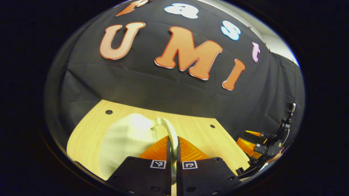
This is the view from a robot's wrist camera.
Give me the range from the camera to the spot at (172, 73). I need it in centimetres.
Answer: About 59.6 centimetres from the camera.
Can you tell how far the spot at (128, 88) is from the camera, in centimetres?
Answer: 62.5 centimetres.
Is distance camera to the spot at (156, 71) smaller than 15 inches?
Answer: No.
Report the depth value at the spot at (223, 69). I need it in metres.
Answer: I'd estimate 0.594 metres.
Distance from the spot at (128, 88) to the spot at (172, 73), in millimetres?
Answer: It comes to 368 millimetres.
